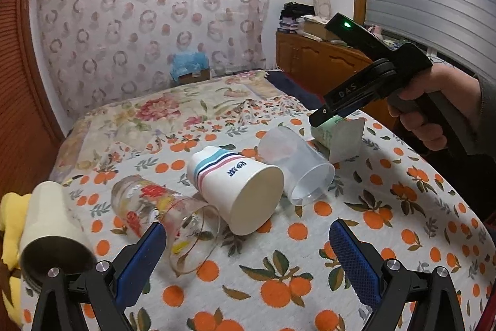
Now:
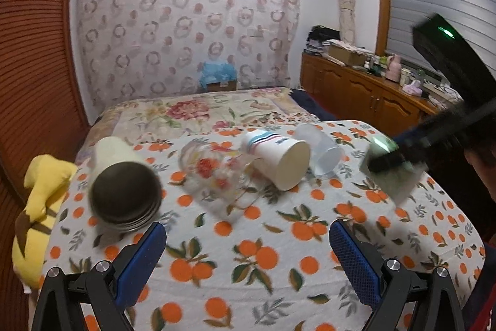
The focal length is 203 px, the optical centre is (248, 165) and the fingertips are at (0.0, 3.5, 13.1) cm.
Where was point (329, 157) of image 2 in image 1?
[312, 173]
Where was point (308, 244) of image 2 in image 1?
[284, 311]
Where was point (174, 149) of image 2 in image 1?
[118, 178]
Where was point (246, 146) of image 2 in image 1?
[192, 175]
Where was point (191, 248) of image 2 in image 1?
[140, 321]
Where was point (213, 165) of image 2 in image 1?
[140, 221]
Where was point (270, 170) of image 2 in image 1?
[223, 213]
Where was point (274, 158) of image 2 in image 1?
[226, 197]
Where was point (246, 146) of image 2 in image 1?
[193, 175]
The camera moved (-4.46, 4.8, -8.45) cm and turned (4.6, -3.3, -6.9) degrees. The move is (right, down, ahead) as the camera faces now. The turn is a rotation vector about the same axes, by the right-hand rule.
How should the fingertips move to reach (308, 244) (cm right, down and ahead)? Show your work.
In image 1: (284, 311)
Lens distortion: too large to triangulate
Depth by eye ≈ 20.9 cm
Right of the camera ≈ 6.7 cm
Down from the camera ≈ 8.8 cm
From the fingertips = (right, down, depth) - fingertips = (6.7, 8.8, 20.9) - (0.0, 3.5, 13.1) = (6.7, 5.3, 7.8) cm
If I closed now, would that point be between the fingertips? no
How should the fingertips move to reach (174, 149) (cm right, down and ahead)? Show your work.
In image 1: (118, 178)
Lens distortion: too large to triangulate
Depth by eye ≈ 35.1 cm
Right of the camera ≈ -13.6 cm
Down from the camera ≈ -3.0 cm
From the fingertips = (right, down, depth) - fingertips = (-13.6, -3.0, 35.1) - (0.0, 3.5, 13.1) = (-13.6, -6.5, 22.0) cm
If I closed now, would that point be between the fingertips? no
